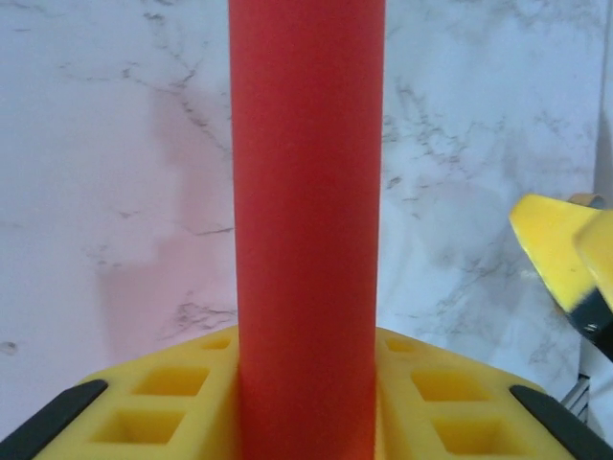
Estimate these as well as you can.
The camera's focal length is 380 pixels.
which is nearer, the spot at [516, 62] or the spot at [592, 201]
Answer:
spot at [516, 62]
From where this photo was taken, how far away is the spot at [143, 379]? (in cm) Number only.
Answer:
6.7
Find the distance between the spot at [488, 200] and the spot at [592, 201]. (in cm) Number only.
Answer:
23.4
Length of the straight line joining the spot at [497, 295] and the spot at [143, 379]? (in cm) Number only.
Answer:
35.0
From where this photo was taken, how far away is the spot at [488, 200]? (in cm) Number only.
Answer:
31.7
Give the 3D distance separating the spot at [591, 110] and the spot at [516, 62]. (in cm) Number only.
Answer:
21.8
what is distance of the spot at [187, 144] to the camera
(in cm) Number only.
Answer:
15.2
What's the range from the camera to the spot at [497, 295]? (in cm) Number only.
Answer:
34.6
